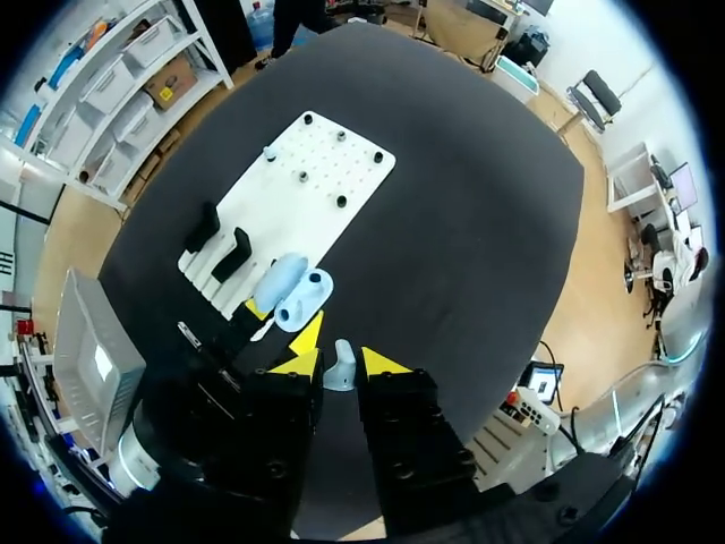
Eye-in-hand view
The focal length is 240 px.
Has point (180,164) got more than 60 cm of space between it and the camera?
No.
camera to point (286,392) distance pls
7.0 cm.
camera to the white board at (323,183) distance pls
28.6 cm.
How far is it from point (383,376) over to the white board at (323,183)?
25.3 cm.
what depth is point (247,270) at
27.0 cm.
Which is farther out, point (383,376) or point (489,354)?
Point (489,354).
